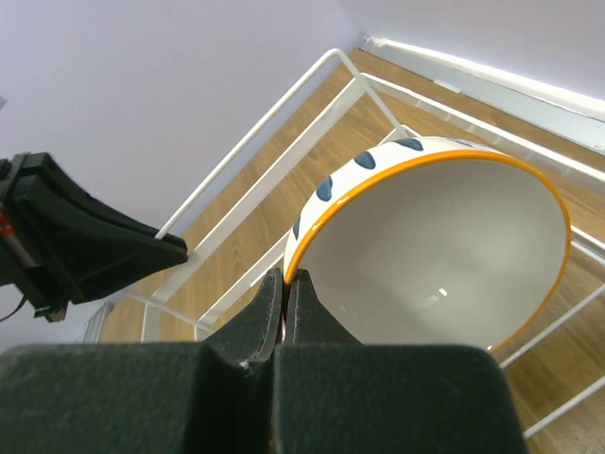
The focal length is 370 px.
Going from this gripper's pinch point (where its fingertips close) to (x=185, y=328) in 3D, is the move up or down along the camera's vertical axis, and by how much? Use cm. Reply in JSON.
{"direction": "down", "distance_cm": 11.2}

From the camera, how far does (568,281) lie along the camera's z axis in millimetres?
204

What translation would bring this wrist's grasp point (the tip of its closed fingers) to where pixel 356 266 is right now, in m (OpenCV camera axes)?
(0.030, -0.003, 0.020)

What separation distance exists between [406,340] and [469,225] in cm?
6.1

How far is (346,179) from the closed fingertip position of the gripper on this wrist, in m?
0.047

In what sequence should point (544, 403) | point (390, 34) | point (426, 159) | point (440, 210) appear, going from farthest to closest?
point (390, 34)
point (544, 403)
point (440, 210)
point (426, 159)

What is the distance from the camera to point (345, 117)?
1.600ft

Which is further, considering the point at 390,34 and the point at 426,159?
the point at 390,34

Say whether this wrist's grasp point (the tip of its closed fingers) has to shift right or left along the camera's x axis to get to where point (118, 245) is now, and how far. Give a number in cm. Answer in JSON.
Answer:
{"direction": "left", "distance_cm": 13.2}

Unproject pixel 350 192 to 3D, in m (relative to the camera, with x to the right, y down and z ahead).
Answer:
(0.014, -0.012, 0.119)

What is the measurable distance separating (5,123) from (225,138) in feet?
1.107

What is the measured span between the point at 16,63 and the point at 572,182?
694 millimetres

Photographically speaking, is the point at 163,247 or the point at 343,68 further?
the point at 343,68

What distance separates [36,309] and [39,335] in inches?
27.68

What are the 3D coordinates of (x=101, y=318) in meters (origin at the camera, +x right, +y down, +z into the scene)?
(-0.432, 0.189, 0.780)

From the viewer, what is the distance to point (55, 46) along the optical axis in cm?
53.3

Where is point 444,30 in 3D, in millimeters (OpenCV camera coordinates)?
(141, -200, 371)

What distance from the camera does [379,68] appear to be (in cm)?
49.4

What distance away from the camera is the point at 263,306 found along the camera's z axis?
10.3 centimetres

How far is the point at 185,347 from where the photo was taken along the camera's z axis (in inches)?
1.39

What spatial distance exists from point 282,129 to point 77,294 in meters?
0.429

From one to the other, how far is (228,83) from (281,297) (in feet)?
1.898

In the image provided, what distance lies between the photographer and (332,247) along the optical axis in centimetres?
15.8

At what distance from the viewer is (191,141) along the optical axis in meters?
0.653

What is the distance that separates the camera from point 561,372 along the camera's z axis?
185 millimetres

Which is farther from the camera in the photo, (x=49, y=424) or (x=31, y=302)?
(x=31, y=302)

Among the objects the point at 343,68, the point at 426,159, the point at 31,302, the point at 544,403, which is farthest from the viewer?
the point at 343,68
